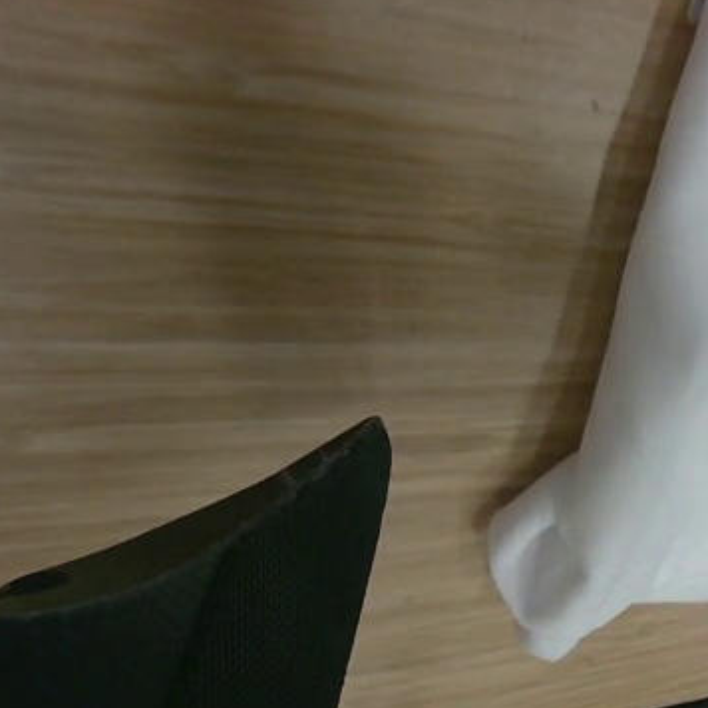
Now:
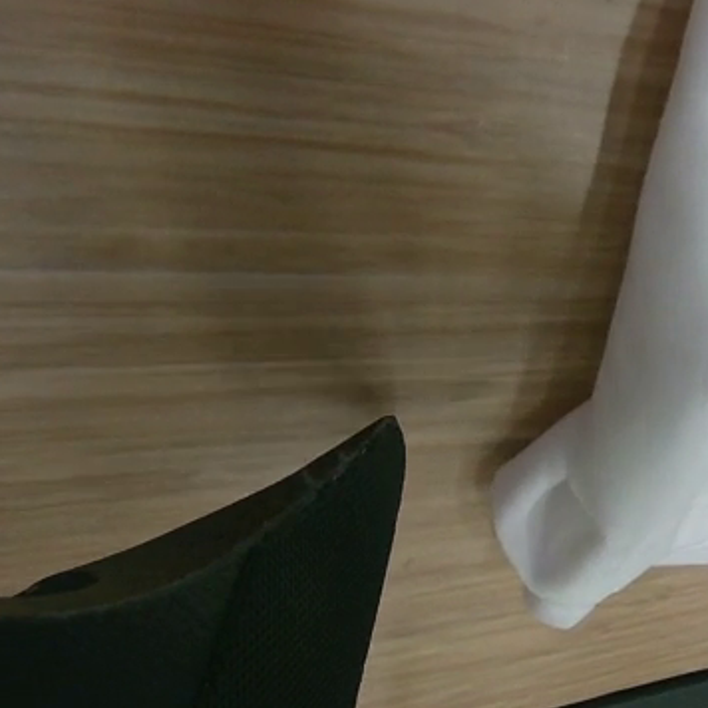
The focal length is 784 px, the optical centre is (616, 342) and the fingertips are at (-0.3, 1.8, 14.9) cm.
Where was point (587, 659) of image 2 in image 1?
[573, 691]
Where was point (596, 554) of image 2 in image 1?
[581, 591]
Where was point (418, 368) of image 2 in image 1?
[423, 424]
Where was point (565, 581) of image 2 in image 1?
[553, 616]
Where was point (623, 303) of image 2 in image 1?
[608, 362]
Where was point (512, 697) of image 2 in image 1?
out of view
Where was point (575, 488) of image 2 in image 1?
[563, 531]
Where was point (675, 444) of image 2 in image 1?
[654, 491]
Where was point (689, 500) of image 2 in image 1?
[667, 542]
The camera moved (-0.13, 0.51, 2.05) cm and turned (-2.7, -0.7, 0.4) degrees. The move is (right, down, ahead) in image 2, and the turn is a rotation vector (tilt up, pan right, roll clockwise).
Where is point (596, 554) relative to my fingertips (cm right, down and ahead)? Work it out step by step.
Same point in image 1: (581, 591)
Lens distortion: small
With the camera's turn undone = (581, 591) rotated by (2.7, 0.7, -0.4) degrees = (593, 551)
Disparity in x = 593 − 596 = -3 px, too small to triangulate
Estimated depth ≈ 17.5 cm
Right of the camera = (x − centre x) × depth ÷ focal length = (596 − 616) × 17.5 ÷ 784 = -0.4 cm
Down from the camera = (y − centre y) × depth ÷ focal length = (554 − 342) × 17.5 ÷ 784 = 4.7 cm
Offset = (right, down, depth) − fingertips = (-0.4, 4.7, 17.5) − (-0.3, 1.8, 14.9) = (-0.1, 2.9, 2.6) cm
Between the fingers? no
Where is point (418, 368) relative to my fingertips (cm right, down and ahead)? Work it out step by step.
Same point in image 1: (423, 424)
Lens distortion: small
With the camera's turn undone = (423, 424) rotated by (2.7, 0.7, -0.4) degrees = (434, 388)
Disparity in y = 388 − 368 = 20 px
Pixels from centre = 388 − 342 = 46 px
Depth = (focal length × move down − pixels from centre × move ahead) ÷ disparity = (784 × 0.51 − 46 × 2.05) ÷ 20 = (399.84 − 94.3) ÷ 20 = 305.54 ÷ 20 = 15.3 cm
Right of the camera = (x − centre x) × depth ÷ focal length = (418 − 616) × 15.3 ÷ 784 = -3.9 cm
Down from the camera = (y − centre y) × depth ÷ focal length = (368 − 342) × 15.3 ÷ 784 = 0.5 cm
Offset = (right, down, depth) − fingertips = (-3.9, 0.5, 15.3) − (-0.3, 1.8, 14.9) = (-3.6, -1.3, 0.4) cm
Between the fingers? maybe
